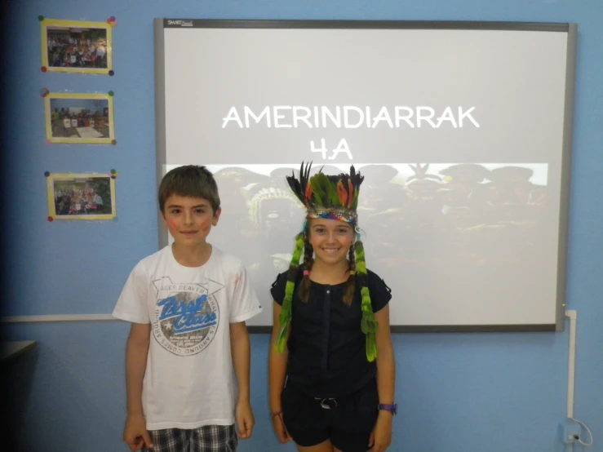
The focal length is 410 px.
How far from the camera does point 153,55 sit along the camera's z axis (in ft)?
5.27

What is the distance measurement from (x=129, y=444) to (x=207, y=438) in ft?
0.82

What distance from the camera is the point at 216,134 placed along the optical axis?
1.60m

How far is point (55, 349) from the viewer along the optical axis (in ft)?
5.51

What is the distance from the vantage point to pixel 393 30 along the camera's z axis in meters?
1.60

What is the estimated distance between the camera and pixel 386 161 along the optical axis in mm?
1646

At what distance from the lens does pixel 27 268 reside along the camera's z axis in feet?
5.42

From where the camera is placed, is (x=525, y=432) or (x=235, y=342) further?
(x=525, y=432)

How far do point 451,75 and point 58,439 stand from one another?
2.21 meters

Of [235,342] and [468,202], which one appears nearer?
[235,342]

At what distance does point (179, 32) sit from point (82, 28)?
39cm

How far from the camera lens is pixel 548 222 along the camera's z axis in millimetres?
1686

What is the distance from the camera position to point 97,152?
1.63m

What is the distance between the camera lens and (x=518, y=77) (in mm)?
1638

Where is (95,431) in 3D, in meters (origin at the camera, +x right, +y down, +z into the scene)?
(-0.87, 0.86, 1.70)

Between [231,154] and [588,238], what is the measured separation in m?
1.54

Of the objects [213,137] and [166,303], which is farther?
[213,137]

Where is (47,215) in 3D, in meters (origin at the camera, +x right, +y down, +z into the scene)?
(-1.02, -0.04, 1.64)

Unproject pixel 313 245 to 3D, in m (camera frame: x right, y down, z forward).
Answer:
(0.04, 0.07, 1.32)

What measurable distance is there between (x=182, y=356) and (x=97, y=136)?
954mm

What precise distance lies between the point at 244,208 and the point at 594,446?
1859mm
